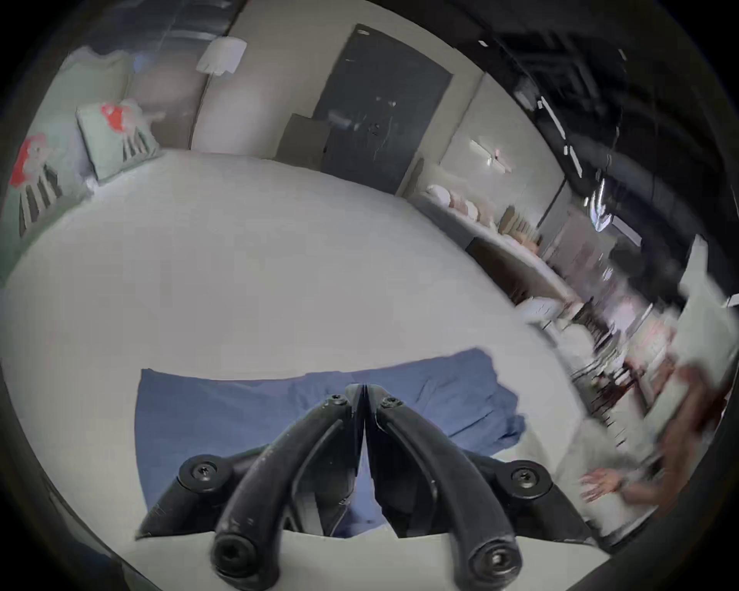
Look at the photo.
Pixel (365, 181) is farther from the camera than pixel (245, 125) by 1.1 m.
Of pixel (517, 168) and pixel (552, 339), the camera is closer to pixel (552, 339).
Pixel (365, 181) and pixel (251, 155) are 1.5 m apart.
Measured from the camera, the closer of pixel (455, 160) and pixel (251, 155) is pixel (251, 155).
